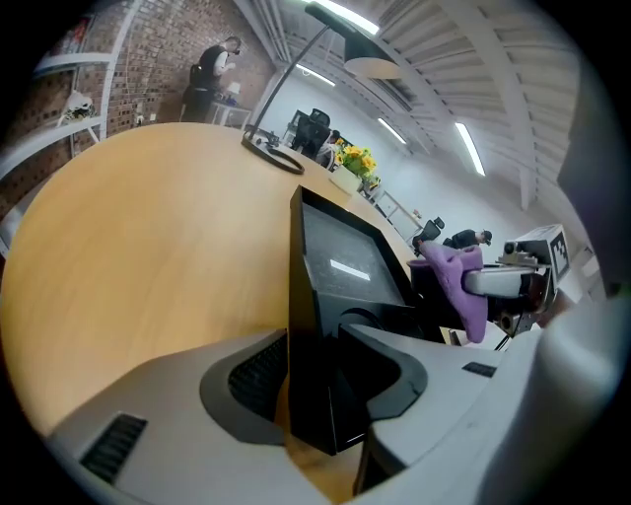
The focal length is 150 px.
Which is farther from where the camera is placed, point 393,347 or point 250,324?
point 250,324

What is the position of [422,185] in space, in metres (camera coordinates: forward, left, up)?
(3.670, -3.148, 1.898)

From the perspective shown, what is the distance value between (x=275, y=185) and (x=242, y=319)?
25.4 cm

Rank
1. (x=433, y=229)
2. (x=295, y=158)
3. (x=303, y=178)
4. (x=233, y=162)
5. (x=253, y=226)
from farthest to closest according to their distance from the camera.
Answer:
(x=433, y=229) → (x=295, y=158) → (x=303, y=178) → (x=233, y=162) → (x=253, y=226)

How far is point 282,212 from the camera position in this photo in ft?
0.743

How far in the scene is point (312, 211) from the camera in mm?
248

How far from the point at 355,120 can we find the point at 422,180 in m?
2.770

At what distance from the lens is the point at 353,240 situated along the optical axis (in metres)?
0.255

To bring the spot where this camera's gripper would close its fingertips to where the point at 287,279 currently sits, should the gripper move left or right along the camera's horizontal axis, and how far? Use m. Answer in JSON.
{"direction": "left", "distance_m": 0.037}

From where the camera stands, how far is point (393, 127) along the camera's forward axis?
3.617 metres

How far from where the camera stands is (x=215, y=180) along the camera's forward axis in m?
0.191

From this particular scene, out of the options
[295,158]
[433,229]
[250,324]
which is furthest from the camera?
[433,229]

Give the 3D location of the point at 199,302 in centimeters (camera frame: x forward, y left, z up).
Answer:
(9.1, 8.6, -3.9)

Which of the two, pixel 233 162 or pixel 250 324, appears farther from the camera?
pixel 233 162

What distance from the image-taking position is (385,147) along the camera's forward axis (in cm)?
426.7

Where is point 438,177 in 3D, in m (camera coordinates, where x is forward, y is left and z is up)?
(3.277, -3.460, 2.069)

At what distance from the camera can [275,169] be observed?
0.342 meters

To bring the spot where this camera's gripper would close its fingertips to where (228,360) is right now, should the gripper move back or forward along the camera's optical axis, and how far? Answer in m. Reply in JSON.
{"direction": "back", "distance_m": 0.054}

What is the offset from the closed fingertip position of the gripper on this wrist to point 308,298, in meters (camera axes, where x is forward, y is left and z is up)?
(0.008, 0.014, 0.014)

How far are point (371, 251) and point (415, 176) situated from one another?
17.388 feet

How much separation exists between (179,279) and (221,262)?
0.125 ft

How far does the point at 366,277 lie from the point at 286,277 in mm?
110

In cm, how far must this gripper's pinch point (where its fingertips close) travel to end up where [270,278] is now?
6.5

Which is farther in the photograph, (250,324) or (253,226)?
(253,226)

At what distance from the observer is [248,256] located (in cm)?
14.2

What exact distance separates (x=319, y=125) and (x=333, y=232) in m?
1.968

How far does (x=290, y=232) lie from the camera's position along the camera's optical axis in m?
0.197
